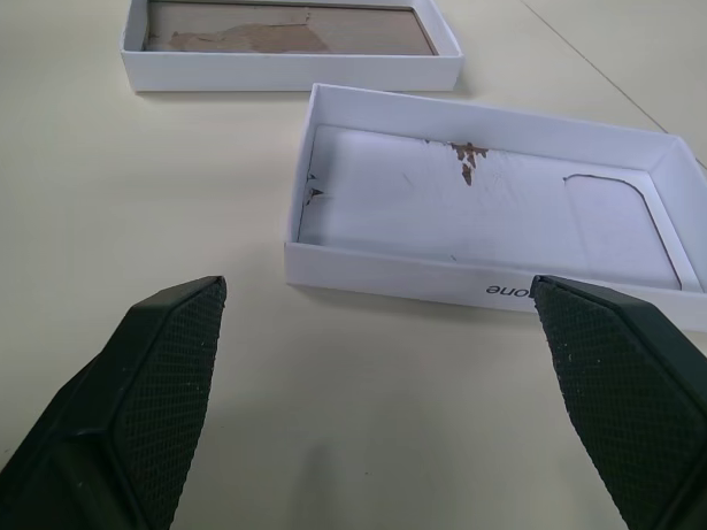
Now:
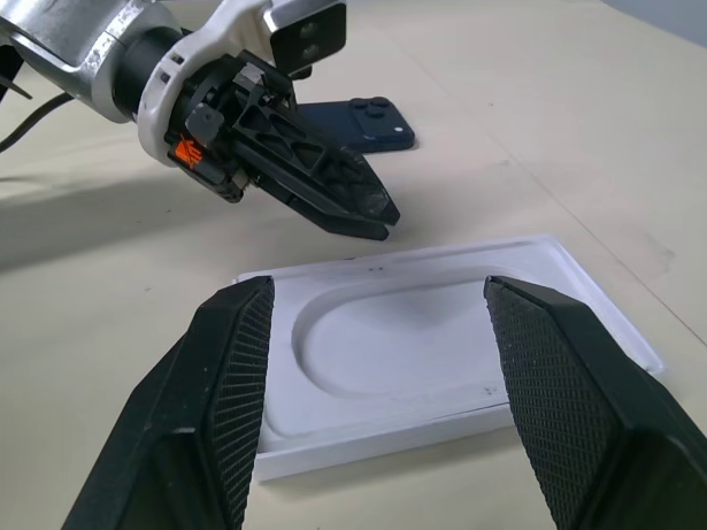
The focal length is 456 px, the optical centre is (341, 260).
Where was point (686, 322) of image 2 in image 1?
[526, 38]
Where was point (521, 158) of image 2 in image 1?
out of view
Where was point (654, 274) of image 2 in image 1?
[512, 13]
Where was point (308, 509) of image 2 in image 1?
[252, 109]
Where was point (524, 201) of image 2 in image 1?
out of view
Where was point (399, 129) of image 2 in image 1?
out of view
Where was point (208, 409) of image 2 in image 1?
on the gripper
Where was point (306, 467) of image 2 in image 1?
[249, 88]
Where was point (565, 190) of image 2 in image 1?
out of view
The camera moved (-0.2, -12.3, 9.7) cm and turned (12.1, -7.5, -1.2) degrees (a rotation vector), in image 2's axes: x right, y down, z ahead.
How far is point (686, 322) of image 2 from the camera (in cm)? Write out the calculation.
In image 1: (526, 38)
Lens distortion: small
Corrected for the turn = (526, 38) rotated by (-12.1, 7.5, 1.2) degrees = (586, 142)
Disparity in y = 142 - 322 = -180 px
Pixels from centre = 142 - 260 = -118 px
Depth = (focal length × move down - pixels from centre × move ahead) / disparity = (456 × (-12.3) - (-118) × 9.7) / (-180) = (-5608.8 - (-1144.6)) / (-180) = -4464.2 / (-180) = 24.8 cm
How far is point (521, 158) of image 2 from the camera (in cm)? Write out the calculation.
In image 1: out of view, so can't triangulate
Estimated depth ≈ 36.4 cm
